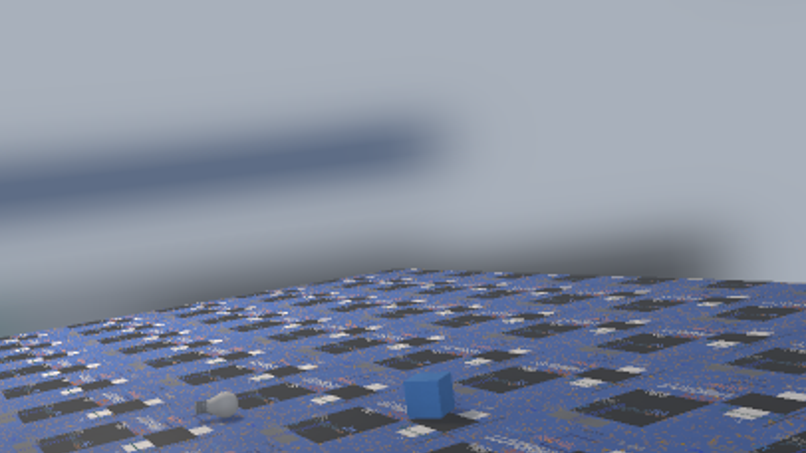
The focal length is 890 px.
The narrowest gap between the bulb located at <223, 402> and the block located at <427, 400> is 7.7 in.
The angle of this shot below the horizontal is 2 degrees.
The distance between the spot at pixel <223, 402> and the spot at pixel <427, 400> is 8.9 in.
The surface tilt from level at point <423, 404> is 90 degrees.
